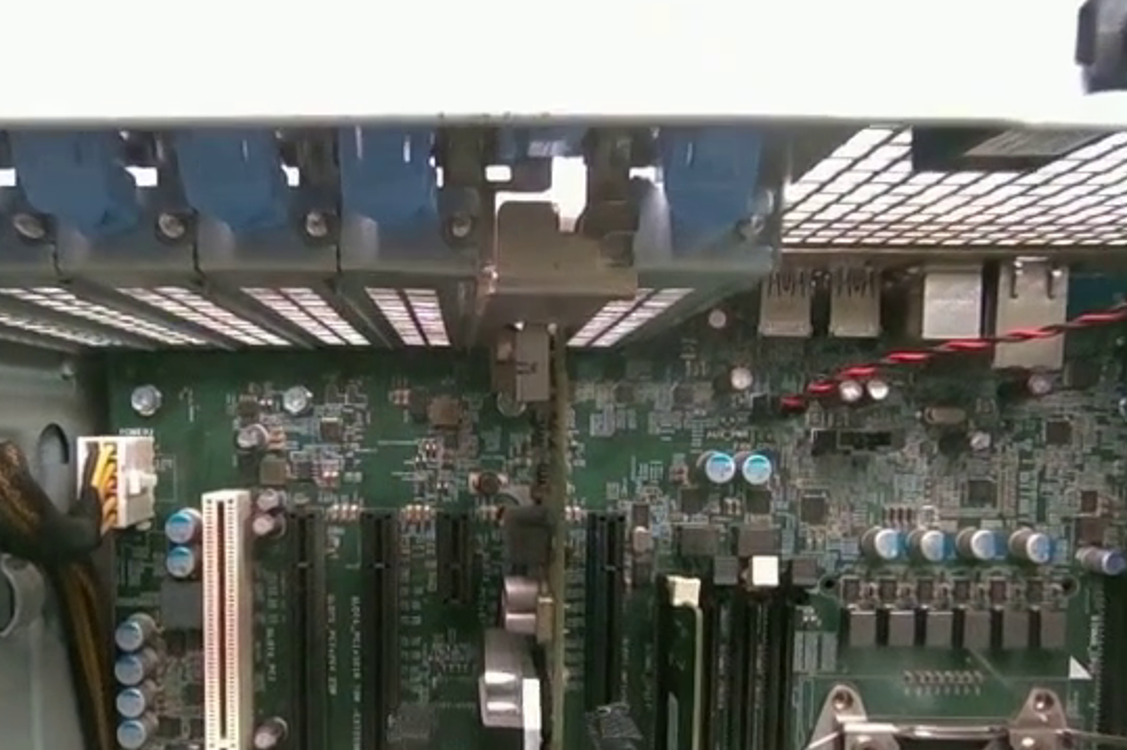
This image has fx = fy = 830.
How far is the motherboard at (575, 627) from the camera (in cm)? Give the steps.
Real size: about 27.0 cm
Opposite edges: (122, 647), (1101, 604)
Size in the image = sqrt((1101 - 122)^2 + (647 - 604)^2) = 980 px
Depth = focal length * real size / size in the image = 830 * 27.0 / 980 = 22.9 cm
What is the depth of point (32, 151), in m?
0.101
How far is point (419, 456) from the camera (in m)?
0.226
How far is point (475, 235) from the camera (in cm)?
11.5
